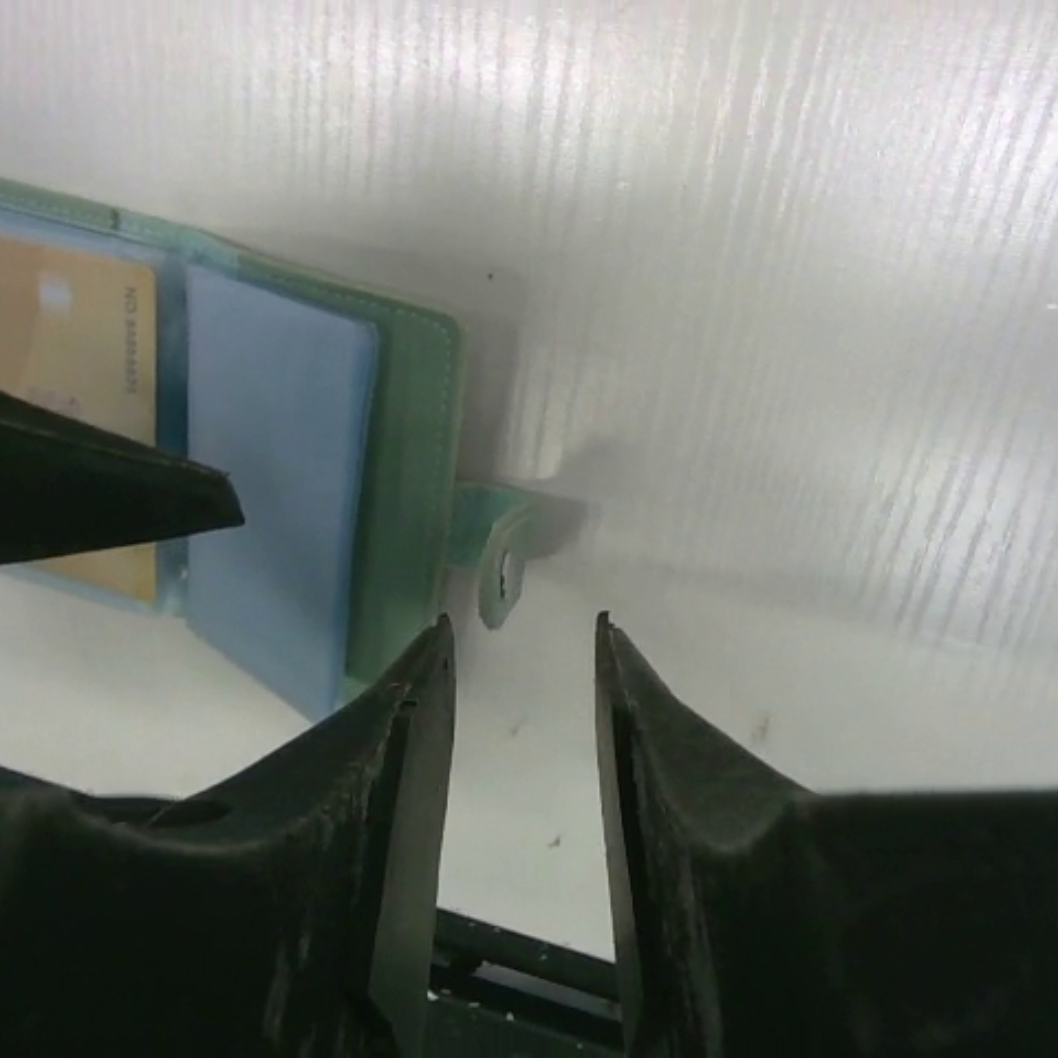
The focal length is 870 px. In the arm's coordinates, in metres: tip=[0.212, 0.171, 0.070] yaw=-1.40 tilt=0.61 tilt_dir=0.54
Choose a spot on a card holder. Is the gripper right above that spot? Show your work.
Card holder: pixel (311, 384)
Going straight down, the gripper lands at: (595, 542)
Error right in the picture ≈ -0.055 m
Error up in the picture ≈ 0.040 m
Picture right, in the arm's axes = (cos(yaw), sin(yaw)) = (cos(-1.40), sin(-1.40)) = (0.170, -0.985)
Picture up, in the arm's axes = (-sin(yaw), cos(yaw)) = (0.985, 0.170)
Move = error right × picture right + error up × picture up = -0.055 × (0.170, -0.985) + 0.040 × (0.985, 0.170) = (0.030, 0.061) m
New position = tip + move = (0.212, 0.171) + (0.030, 0.061) = (0.242, 0.232) m
Length of the move = √(0.030² + 0.061²) = 0.068 m
Lined up (within 0.02 m)? 0.068 ≥ 0.02, so no
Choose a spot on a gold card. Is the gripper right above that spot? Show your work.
Gold card: pixel (60, 318)
Going straight down, the gripper lands at: (595, 542)
Error right in the picture ≈ -0.127 m
Error up in the picture ≈ 0.052 m
Picture right, in the arm's axes = (cos(yaw), sin(yaw)) = (cos(-1.40), sin(-1.40)) = (0.170, -0.985)
Picture up, in the arm's axes = (-sin(yaw), cos(yaw)) = (0.985, 0.170)
Move = error right × picture right + error up × picture up = -0.127 × (0.170, -0.985) + 0.052 × (0.985, 0.170) = (0.030, 0.134) m
New position = tip + move = (0.212, 0.171) + (0.030, 0.134) = (0.242, 0.305) m
Length of the move = √(0.030² + 0.134²) = 0.137 m
Lined up (within 0.02 m)? 0.137 ≥ 0.02, so no
